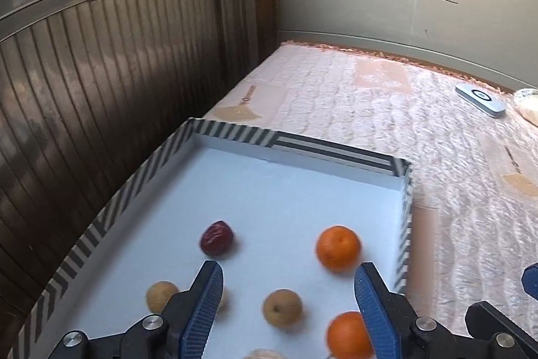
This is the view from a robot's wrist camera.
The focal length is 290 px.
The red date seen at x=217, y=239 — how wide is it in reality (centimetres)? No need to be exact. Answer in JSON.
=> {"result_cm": 3}
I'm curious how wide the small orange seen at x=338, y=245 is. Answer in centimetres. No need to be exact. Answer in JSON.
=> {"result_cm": 3}
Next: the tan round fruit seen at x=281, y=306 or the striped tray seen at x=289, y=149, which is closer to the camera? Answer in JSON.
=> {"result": "tan round fruit"}
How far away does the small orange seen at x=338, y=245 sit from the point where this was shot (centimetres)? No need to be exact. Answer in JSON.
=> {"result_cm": 18}
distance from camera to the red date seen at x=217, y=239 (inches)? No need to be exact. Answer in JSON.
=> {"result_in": 8}
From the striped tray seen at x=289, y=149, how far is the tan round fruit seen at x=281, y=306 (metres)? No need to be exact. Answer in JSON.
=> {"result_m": 0.15}
